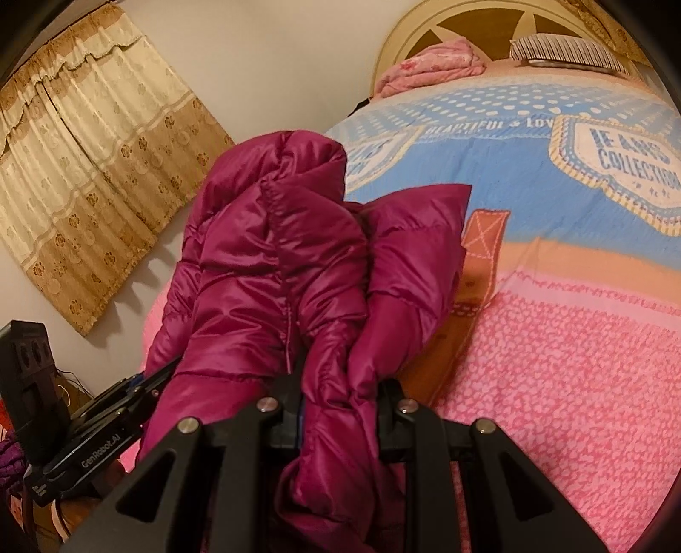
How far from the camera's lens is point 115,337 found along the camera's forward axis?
1.12m

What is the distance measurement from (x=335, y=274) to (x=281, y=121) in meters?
1.91

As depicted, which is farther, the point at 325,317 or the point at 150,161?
the point at 150,161

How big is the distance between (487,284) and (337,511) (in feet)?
0.52

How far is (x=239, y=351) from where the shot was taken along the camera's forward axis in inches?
4.52

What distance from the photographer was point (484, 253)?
0.17 metres

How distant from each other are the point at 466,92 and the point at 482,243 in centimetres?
66.7

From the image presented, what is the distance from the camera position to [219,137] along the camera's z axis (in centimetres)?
127.5

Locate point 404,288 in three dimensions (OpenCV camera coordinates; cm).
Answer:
(3.2, -0.1, 11.8)

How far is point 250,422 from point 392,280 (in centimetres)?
8.7

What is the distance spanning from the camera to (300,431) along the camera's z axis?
0.252ft

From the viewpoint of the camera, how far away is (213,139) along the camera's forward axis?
125.9cm

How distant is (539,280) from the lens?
134 mm

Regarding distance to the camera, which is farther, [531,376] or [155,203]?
[155,203]

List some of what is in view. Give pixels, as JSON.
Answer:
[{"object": "folded pink blanket", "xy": [430, 64]}, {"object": "jacket", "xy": [273, 255]}, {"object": "bedspread", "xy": [575, 362]}]

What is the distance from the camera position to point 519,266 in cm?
15.0

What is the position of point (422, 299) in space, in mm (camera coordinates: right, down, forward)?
(40, 4, 117)

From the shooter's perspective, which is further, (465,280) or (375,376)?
(465,280)
